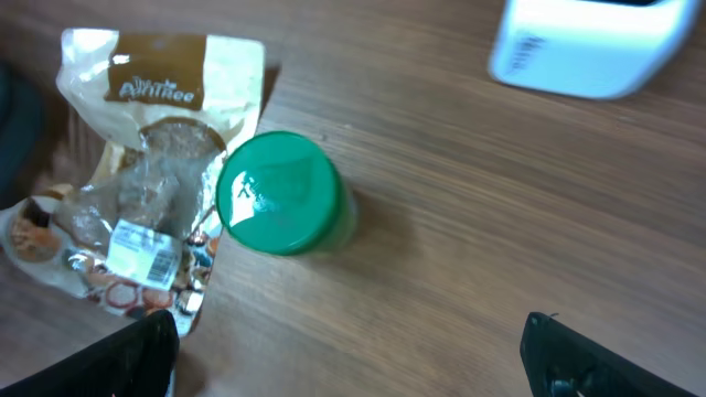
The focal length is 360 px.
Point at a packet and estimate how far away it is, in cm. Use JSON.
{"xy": [114, 238], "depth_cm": 25.0}
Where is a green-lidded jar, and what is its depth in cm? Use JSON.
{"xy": [285, 204], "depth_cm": 18.3}
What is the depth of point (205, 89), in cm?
27.7
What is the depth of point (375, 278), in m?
0.250
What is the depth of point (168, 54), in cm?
27.1
